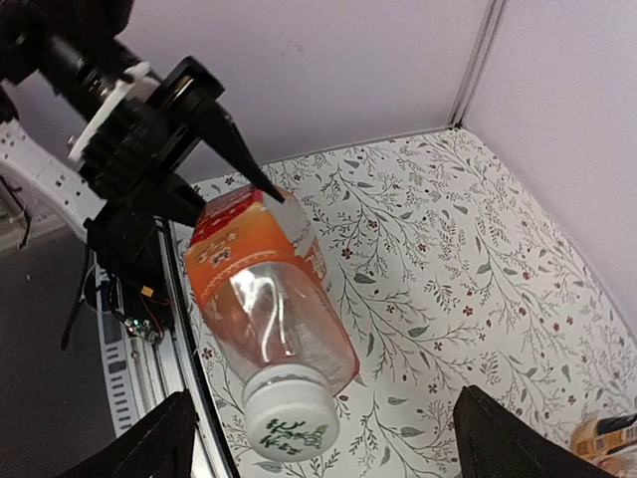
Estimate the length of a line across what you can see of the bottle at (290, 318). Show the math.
Actual size ≈ 4.8 cm
Endpoints: (219, 344), (329, 304)
Size in the image = √((329 - 219)² + (344 - 304)²) = 117 px
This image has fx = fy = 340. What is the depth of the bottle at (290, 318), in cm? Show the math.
Distance = focal length × actual size / size in the image = 340 × 4.8 / 117 = 13.9 cm
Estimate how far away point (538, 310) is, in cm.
47.9
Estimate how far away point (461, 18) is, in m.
0.569
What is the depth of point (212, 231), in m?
0.150
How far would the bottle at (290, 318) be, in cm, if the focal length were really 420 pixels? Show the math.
Distance = focal length × actual size / size in the image = 420 × 4.8 / 117 = 17.2 cm
